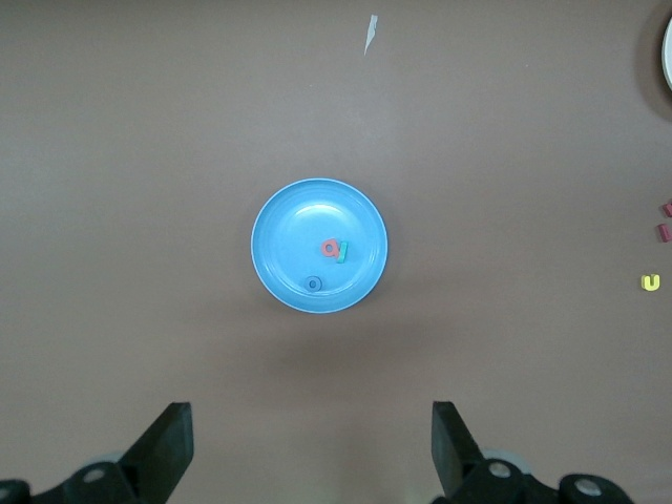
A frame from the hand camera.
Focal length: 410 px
Please work out how wide the blue plate is. (Unit: centimeters) Return JSON.
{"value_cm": 19.7}
